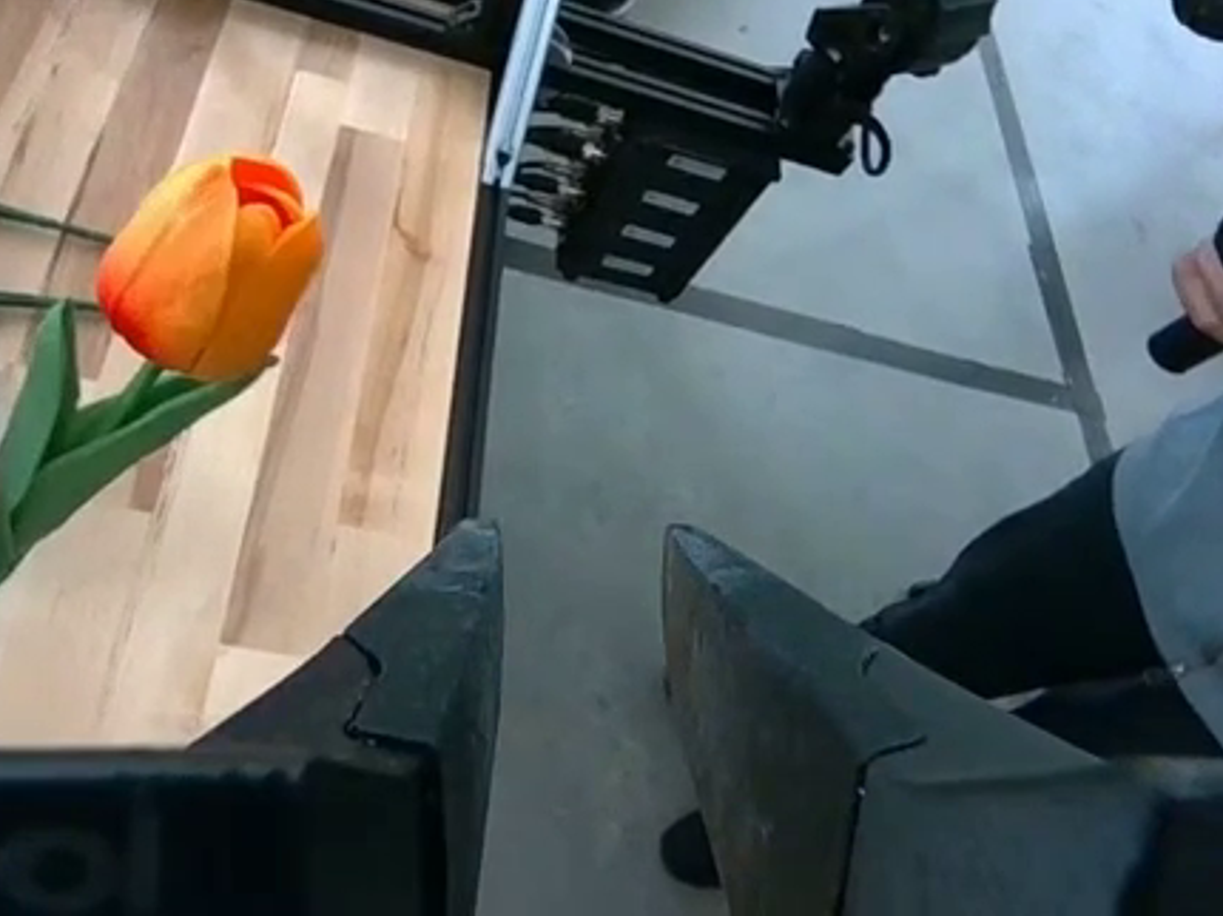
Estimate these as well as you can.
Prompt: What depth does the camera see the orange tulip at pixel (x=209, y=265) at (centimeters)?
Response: It's roughly 15.7 centimeters from the lens.

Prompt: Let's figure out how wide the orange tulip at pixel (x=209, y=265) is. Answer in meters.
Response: 0.031 meters, roughly.

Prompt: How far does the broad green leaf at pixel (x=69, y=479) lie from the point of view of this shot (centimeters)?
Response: Looks like 19.5 centimeters.

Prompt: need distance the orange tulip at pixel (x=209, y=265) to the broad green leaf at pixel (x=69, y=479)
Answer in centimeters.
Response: Just about 6.9 centimeters.

